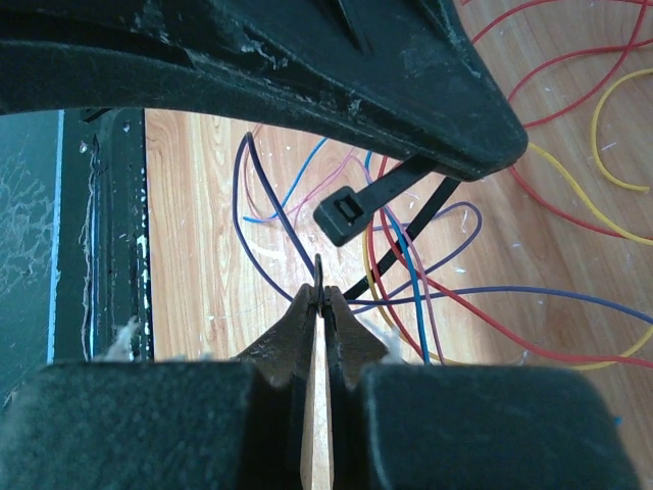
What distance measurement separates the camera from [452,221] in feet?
0.706

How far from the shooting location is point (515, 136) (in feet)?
0.255

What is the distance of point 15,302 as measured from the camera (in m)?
0.397

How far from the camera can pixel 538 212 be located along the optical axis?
19.7cm

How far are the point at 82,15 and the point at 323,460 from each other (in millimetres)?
224

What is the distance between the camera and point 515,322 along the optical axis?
0.191 meters

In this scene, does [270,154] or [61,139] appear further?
[61,139]

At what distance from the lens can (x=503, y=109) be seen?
3.10 inches

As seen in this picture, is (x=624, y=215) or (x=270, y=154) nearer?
(x=624, y=215)

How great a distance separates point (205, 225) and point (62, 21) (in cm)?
23.2

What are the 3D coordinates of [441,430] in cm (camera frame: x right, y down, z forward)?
(0.9, 1.5, 3.1)

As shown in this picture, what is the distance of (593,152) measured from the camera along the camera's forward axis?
7.51 inches

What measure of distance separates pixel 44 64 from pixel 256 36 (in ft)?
0.144

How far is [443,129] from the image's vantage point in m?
0.073

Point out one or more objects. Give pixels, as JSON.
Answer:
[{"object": "wires", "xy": [409, 262]}]

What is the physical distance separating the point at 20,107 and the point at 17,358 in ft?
1.292

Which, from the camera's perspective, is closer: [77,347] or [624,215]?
[624,215]

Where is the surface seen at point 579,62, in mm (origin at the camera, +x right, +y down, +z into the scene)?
(132, -93, 202)
